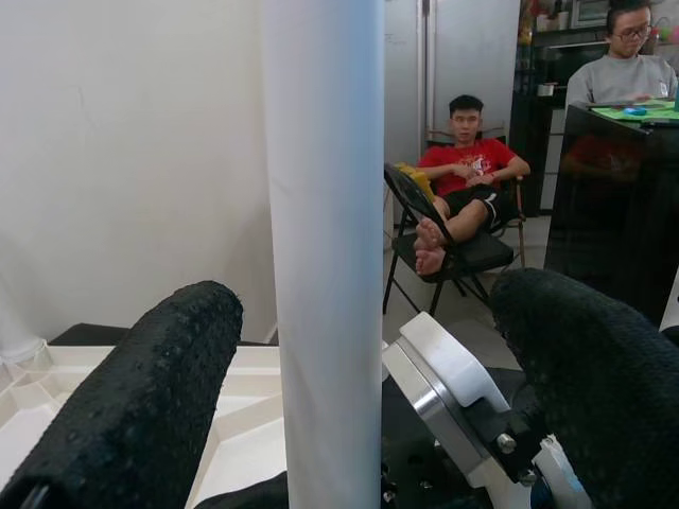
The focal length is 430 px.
> Which one's further back, the spot at pixel (334,234) or the spot at pixel (153,320)?
A: the spot at pixel (334,234)
B: the spot at pixel (153,320)
A
> Judging from the image, how far is the spot at pixel (150,313) from the leg at (324,244)?
A: 12.3 centimeters
B: 6.9 centimeters
C: 3.9 centimeters
C
> Q: distance between the spot at pixel (153,320) and the spot at pixel (127,379)?
A: 2.5 centimeters
B: 1.5 centimeters
B
